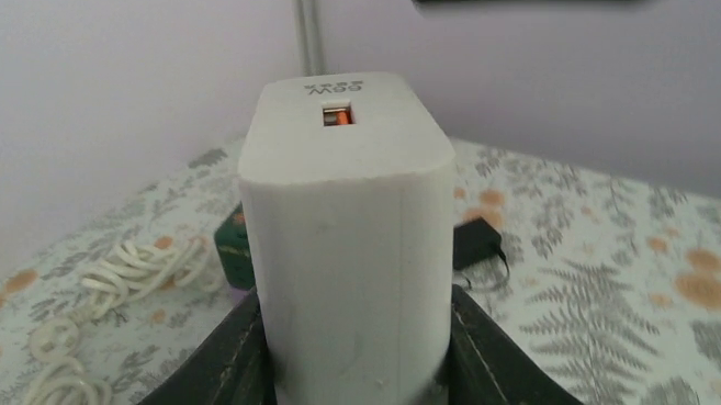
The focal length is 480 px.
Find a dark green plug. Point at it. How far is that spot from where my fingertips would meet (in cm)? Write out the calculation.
Where the fingertips would meet: at (357, 312), depth ≈ 9.5 cm
Dark green plug: at (232, 243), depth ≈ 37.8 cm
Forward = object depth − fingertip depth = 37.8 − 9.5 = 28.3 cm
Right of the fingertips ≈ -9.5 cm
Down from the fingertips ≈ 4.7 cm
Straight-line distance = √(forward² + right² + down²) = √(28.3² + (-9.5)² + 4.7²) = 30.2 cm
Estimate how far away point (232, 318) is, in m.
0.076
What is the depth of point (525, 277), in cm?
43.1
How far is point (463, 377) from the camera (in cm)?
7.0
